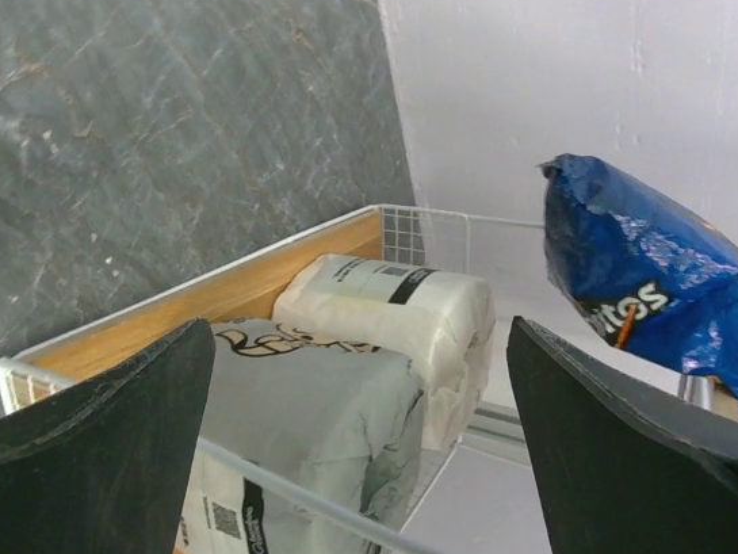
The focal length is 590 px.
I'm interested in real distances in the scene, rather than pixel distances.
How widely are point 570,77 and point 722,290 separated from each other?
250 mm

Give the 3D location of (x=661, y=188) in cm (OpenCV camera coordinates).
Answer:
(22.3, -6.7, 44.2)

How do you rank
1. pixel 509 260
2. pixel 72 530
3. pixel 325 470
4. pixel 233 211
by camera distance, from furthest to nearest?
pixel 509 260, pixel 233 211, pixel 325 470, pixel 72 530

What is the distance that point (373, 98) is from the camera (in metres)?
0.452

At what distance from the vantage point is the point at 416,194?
0.546 m

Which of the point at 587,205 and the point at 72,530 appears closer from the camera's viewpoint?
the point at 72,530

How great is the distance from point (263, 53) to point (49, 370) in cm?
20.7

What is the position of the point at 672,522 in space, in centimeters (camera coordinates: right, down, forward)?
(3.7, 3.0, 7.1)

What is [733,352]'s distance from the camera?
21.5 cm

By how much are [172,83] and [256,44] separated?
0.069m

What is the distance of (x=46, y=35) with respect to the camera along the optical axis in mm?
224

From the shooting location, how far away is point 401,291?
33.1 centimetres

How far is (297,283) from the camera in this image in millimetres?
362

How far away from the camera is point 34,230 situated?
23.3 cm

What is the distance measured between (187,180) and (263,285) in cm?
7.8

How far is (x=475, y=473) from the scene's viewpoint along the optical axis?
64.7 centimetres

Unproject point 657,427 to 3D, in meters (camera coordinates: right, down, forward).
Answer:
(0.039, 0.021, 0.080)

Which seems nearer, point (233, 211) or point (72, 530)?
point (72, 530)

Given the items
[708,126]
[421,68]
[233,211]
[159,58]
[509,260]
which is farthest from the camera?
[509,260]

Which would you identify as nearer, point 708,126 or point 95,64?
point 95,64

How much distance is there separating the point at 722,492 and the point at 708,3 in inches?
15.37

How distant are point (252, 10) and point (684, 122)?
0.986 feet

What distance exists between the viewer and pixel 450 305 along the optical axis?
318 mm
